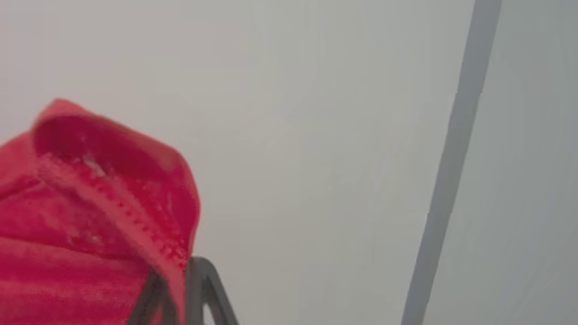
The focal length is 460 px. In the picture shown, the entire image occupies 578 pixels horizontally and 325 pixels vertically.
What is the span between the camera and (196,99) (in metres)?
0.356

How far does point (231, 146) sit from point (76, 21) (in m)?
0.153

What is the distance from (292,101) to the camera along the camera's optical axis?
38.3cm

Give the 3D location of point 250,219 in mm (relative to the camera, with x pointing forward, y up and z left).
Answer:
(382, -47, 31)

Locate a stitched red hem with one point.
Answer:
(121, 208)

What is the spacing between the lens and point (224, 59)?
36.2 centimetres

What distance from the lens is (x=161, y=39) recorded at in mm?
348

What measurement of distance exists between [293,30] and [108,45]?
0.143 meters

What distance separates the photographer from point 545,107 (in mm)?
469

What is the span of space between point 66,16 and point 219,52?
4.73 inches

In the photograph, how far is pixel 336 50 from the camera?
1.277 feet

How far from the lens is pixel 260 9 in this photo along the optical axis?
0.368 metres

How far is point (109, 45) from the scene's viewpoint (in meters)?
0.339

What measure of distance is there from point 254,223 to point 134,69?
0.156 metres

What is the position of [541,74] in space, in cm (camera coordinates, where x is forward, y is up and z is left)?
(46.0, 7.4, -21.2)
